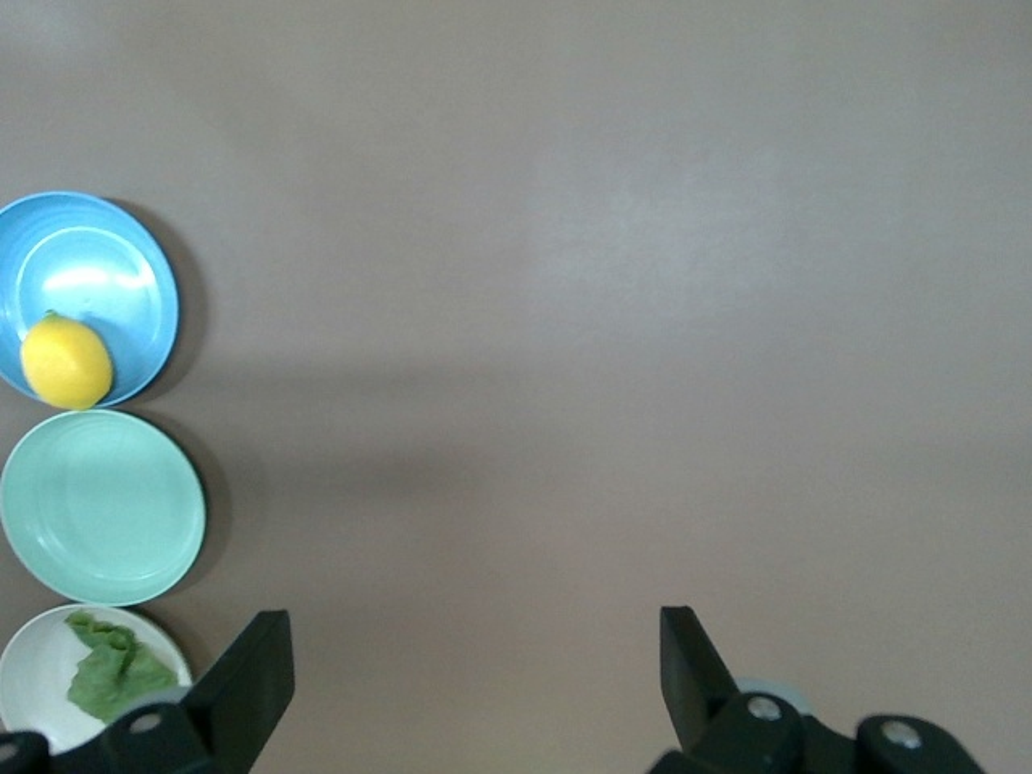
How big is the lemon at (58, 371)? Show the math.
Physical size ~ 6.9 cm
Edge pixels: (36, 391), (98, 335)
Apparent size = sqrt((98 - 36)**2 + (391 - 335)**2) = 84 px
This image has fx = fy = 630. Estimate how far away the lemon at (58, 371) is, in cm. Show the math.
Distance = focal length * physical size / apparent size = 630 * 6.9 / 84 = 51.8 cm
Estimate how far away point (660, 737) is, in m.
0.635
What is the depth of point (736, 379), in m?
0.583
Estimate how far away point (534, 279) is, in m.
0.575
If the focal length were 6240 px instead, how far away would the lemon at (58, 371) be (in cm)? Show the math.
Distance = focal length * physical size / apparent size = 6240 * 6.9 / 84 = 512.6 cm
